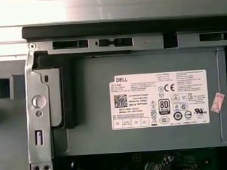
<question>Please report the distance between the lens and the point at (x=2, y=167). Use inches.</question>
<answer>15.4 in</answer>
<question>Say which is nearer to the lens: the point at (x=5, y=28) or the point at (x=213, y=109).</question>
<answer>the point at (x=213, y=109)</answer>
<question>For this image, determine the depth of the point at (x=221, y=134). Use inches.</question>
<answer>8.6 in</answer>
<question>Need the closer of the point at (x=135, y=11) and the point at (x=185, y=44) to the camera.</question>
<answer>the point at (x=185, y=44)</answer>
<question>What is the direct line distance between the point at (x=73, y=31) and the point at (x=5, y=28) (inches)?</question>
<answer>8.5 in</answer>
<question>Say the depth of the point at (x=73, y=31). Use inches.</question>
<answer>8.3 in</answer>
